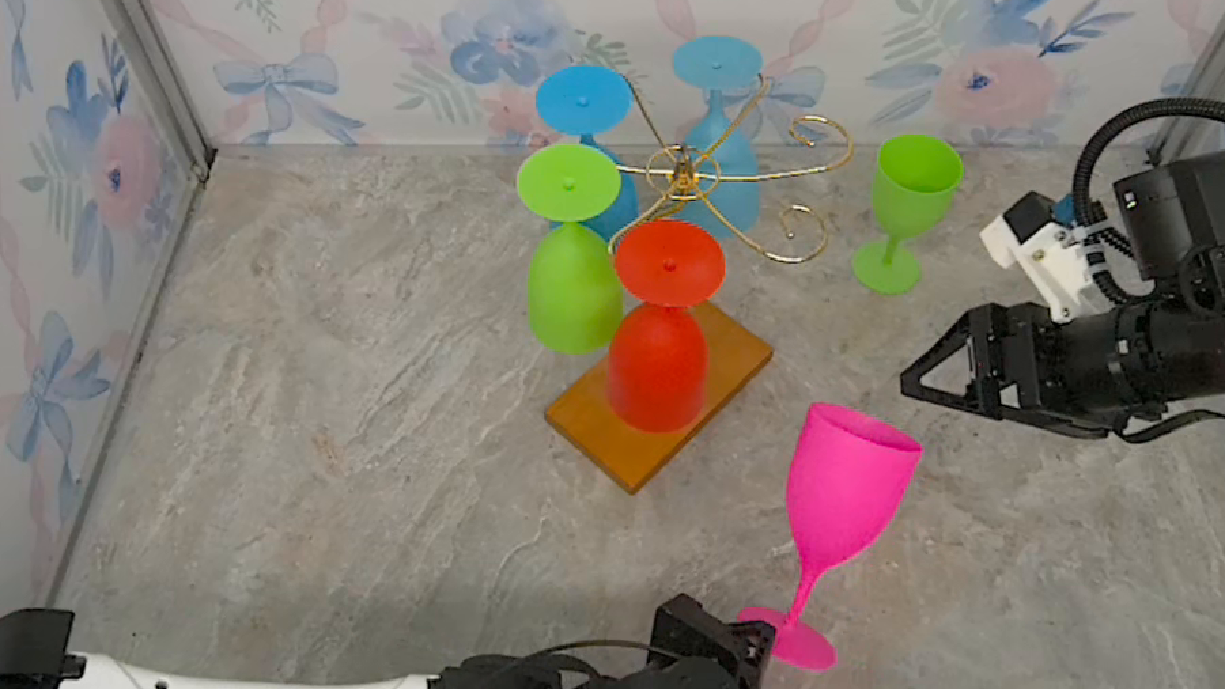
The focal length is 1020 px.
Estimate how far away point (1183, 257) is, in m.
0.537
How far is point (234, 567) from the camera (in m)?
0.908
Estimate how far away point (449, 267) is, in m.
1.133
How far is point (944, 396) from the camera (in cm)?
62.5
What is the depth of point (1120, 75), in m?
1.184
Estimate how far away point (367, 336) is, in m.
1.068
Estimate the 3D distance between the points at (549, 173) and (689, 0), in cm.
45.7
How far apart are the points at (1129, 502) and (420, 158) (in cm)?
84.7
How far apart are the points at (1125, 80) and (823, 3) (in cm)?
38.4
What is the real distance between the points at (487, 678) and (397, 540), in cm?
41.8
